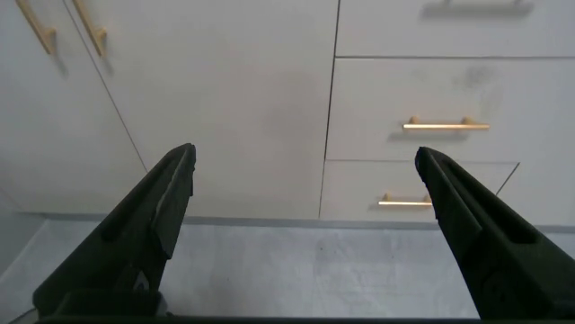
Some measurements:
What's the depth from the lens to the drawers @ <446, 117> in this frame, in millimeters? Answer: I'd say 478mm.
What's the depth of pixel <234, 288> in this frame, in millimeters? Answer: About 679mm from the camera.
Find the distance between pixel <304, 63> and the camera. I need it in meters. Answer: It's about 0.423m away.
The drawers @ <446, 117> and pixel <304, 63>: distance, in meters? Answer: Roughly 0.251m in a straight line.
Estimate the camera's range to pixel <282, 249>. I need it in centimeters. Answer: Maybe 72.1cm.
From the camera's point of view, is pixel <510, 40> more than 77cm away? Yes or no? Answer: No
